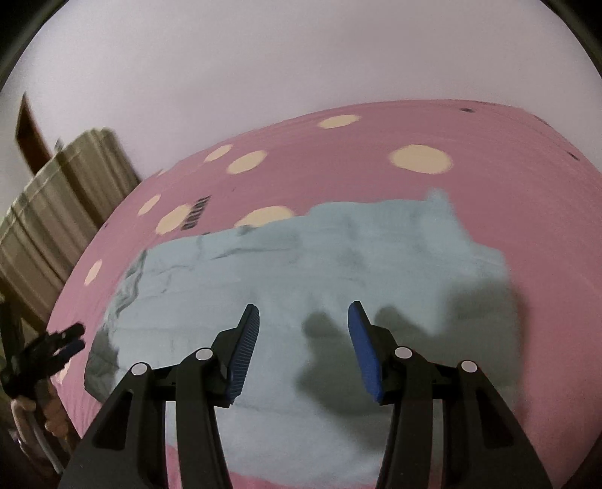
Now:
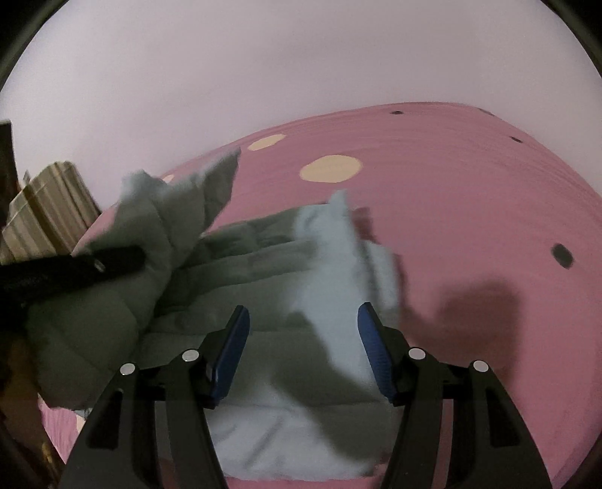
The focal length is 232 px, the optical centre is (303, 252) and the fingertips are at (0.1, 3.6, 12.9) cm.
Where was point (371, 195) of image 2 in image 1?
[468, 192]
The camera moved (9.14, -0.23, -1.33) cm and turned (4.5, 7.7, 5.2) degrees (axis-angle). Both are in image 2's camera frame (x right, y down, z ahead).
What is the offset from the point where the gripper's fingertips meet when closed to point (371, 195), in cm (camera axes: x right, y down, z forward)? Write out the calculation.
Same point in image 1: (468, 192)
Lens distortion: too large to triangulate
Estimated depth ≈ 29.9 cm
Right of the camera ≈ 9.2 cm
Down from the camera ≈ -7.7 cm
From the fingertips = (right, down, depth) - fingertips = (9.2, -7.7, 29.9) - (0.1, 3.6, 12.9) = (9.1, -11.3, 17.0) cm
Between the fingers? no
